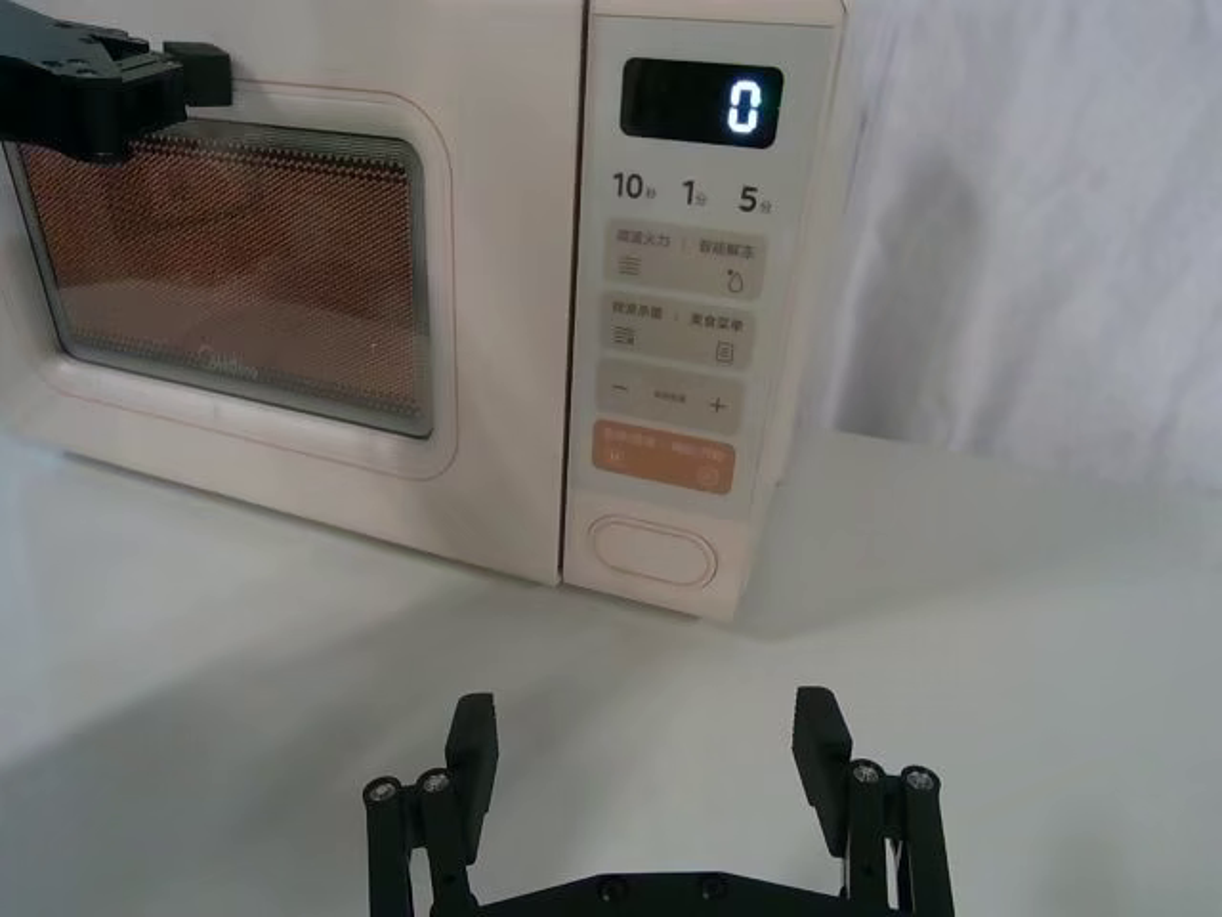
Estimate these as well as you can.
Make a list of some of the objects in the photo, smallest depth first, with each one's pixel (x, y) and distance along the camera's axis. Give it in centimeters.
pink microwave oven: [527, 289], 28.9 cm
white curtain: [1032, 264], 53.8 cm

